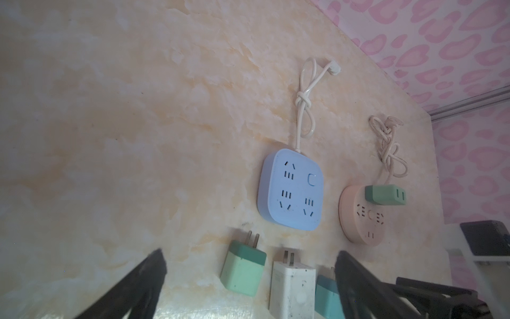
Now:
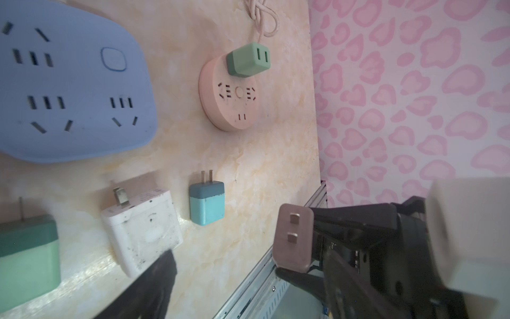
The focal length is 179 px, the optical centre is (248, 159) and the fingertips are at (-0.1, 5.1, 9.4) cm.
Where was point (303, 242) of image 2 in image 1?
out of view
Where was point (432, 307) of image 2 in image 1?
out of view
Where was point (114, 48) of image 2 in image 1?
[313, 174]
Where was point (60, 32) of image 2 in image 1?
[299, 166]
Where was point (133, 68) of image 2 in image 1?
[318, 185]
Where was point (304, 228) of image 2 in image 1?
out of view
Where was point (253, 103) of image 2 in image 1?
[381, 227]
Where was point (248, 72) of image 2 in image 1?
[384, 203]
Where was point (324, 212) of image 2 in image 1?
out of view
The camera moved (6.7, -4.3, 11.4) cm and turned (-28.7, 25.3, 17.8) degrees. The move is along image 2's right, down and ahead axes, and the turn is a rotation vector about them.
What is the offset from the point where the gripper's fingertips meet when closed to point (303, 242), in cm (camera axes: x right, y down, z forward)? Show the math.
In image 1: out of view, so can't triangulate
Depth ≈ 12.5 cm
Right of the camera ≈ 3.9 cm
Down from the camera ≈ 5.4 cm
Offset = (right, down, depth) - fingertips = (3.9, 5.4, 12.5) - (-0.1, 5.1, 9.4) = (4.0, 0.3, 3.1) cm
Between the fingers? no
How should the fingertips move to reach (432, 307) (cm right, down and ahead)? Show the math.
In image 1: out of view, so can't triangulate
Depth ≈ 10.0 cm
Right of the camera ≈ 10.4 cm
Down from the camera ≈ 7.8 cm
Offset = (right, down, depth) - fingertips = (10.4, 7.8, 10.0) - (-0.1, 5.1, 9.4) = (10.5, 2.7, 0.6) cm
Between the fingers? no
